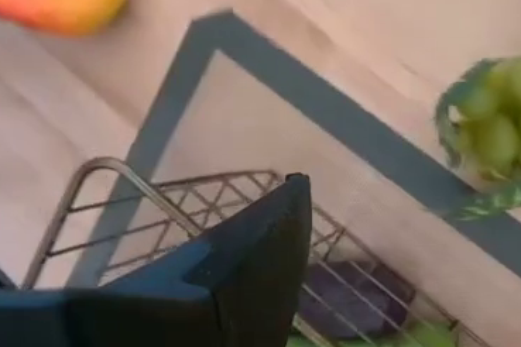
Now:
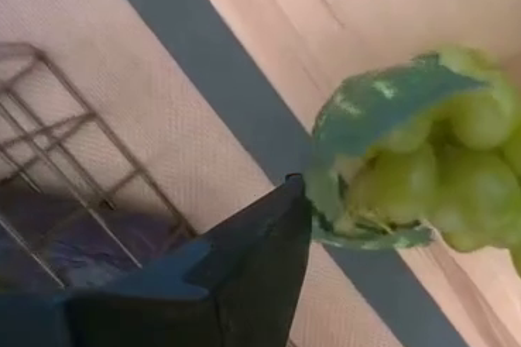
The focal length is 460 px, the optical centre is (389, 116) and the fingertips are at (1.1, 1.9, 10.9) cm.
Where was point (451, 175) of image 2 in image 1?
out of view
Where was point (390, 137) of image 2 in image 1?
[464, 111]
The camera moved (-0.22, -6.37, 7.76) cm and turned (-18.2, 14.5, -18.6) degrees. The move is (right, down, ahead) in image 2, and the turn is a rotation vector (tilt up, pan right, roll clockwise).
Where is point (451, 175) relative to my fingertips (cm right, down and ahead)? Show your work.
Match in image 1: out of view, so can't triangulate
Depth: about 11.9 cm
Right of the camera = (x - centre x) * depth / focal length = (451 - 389) * 11.9 / 460 = 1.6 cm
Down from the camera = (y - centre y) * depth / focal length = (175 - 116) * 11.9 / 460 = 1.5 cm
From the fingertips = (right, down, depth) - fingertips = (1.6, 1.5, 11.9) - (1.1, 1.9, 10.9) = (0.5, -0.4, 1.0) cm
If I closed now, would that point be between the fingertips? maybe
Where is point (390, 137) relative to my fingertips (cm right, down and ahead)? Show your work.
Match in image 1: (464, 111)
Lens distortion: small
Without the rotation = (464, 111) rotated by (18.2, -14.5, 18.6) degrees = (371, -32)
Shift in y = -32 - 137 = -169 px
Pixels from centre = -32 - 116 = -148 px
Depth = (focal length * move down - pixels from centre * move ahead) / shift = (460 * (-6.37) - (-148) * 7.76) / (-169) = (-2930.2 - (-1148.48)) / (-169) = -1781.72 / (-169) = 10.5 cm
Right of the camera = (x - centre x) * depth / focal length = (390 - 389) * 10.5 / 460 = 0.0 cm
Down from the camera = (y - centre y) * depth / focal length = (137 - 116) * 10.5 / 460 = 0.5 cm
From the fingertips = (right, down, depth) - fingertips = (0.0, 0.5, 10.5) - (1.1, 1.9, 10.9) = (-1.1, -1.4, -0.4) cm
If I closed now, would that point be between the fingertips? maybe
